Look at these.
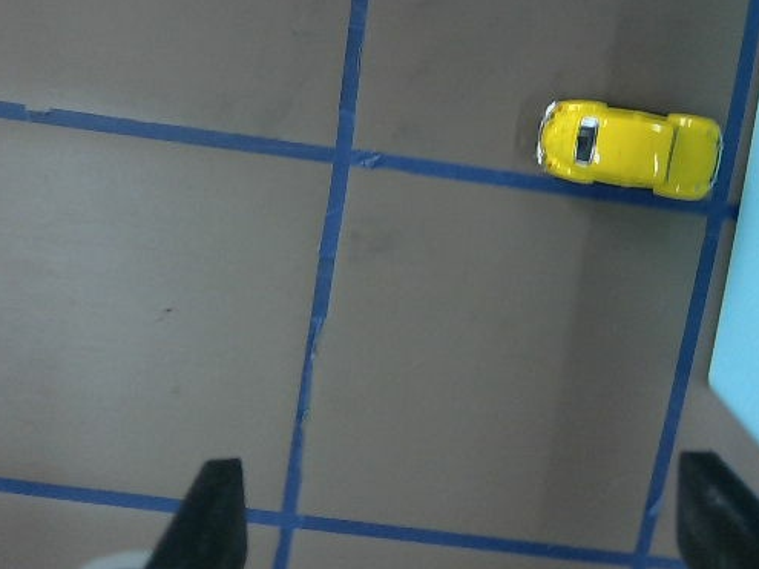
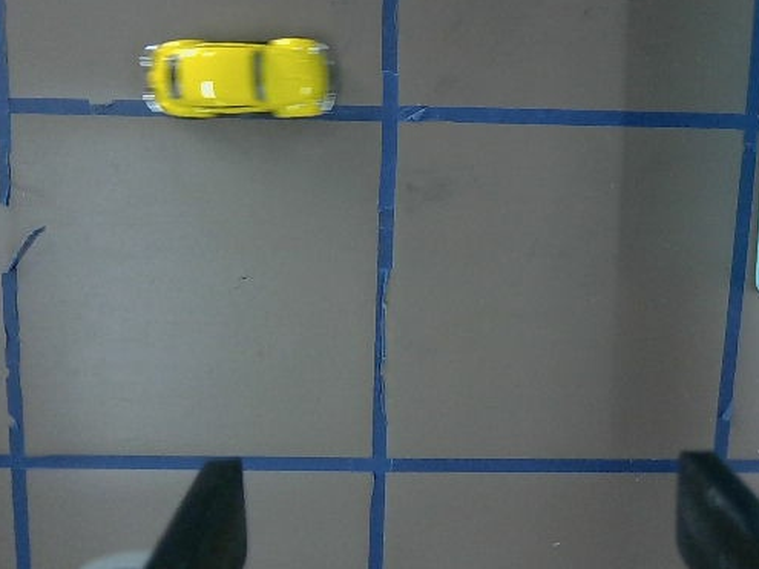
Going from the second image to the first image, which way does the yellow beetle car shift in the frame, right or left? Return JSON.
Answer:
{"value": "right"}
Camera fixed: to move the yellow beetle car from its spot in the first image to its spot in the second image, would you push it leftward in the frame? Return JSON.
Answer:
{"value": "yes"}
